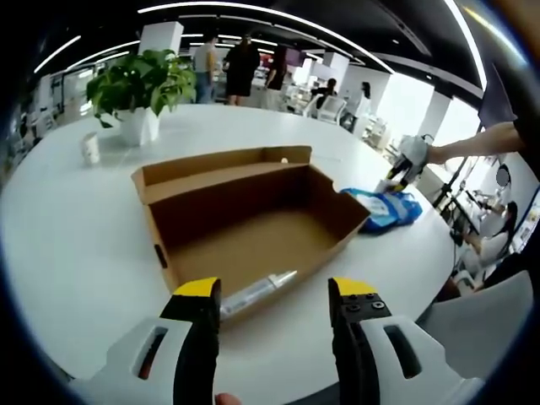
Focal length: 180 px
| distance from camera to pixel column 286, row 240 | 0.294 metres. |
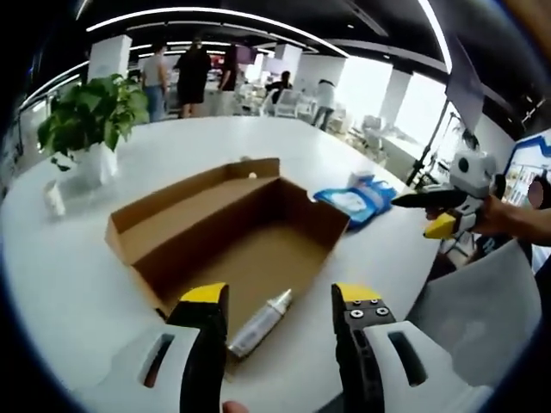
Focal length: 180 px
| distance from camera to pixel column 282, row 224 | 0.364 metres. |
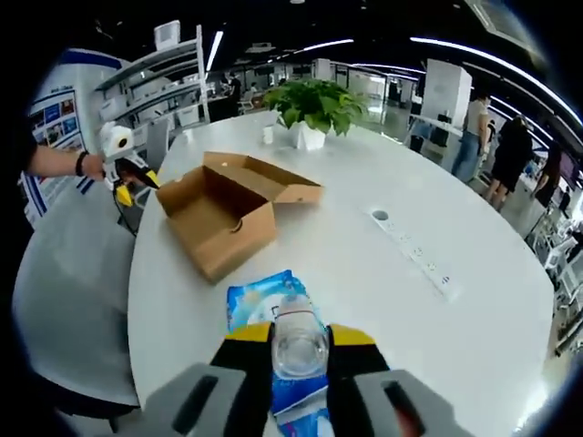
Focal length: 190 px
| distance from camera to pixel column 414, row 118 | 2.813 metres. |
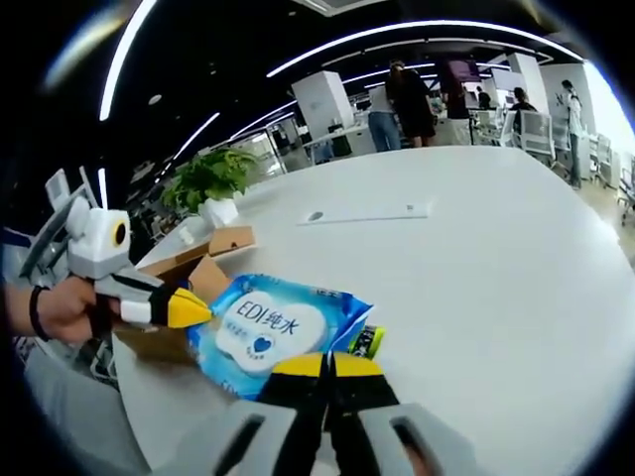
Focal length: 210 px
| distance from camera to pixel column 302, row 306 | 0.159 metres. |
